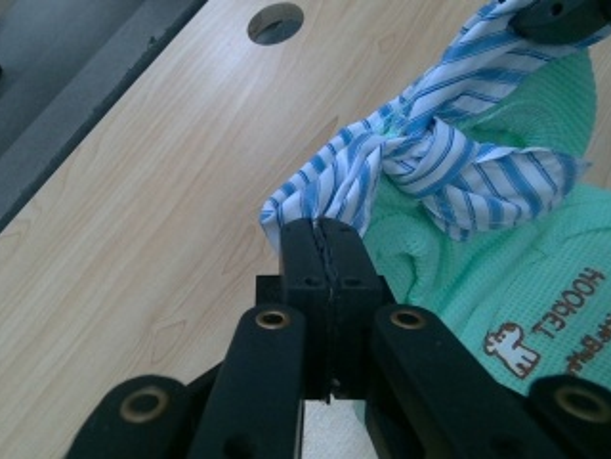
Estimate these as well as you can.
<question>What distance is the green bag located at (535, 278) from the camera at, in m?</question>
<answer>0.216m.</answer>
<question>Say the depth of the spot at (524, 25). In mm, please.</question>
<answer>115mm.</answer>
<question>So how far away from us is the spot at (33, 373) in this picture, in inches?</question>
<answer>9.9in.</answer>
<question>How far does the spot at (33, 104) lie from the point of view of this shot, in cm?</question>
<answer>117.5cm.</answer>
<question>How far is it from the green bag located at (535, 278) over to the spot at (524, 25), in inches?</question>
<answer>5.5in.</answer>
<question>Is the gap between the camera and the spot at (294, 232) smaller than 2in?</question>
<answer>Nope.</answer>
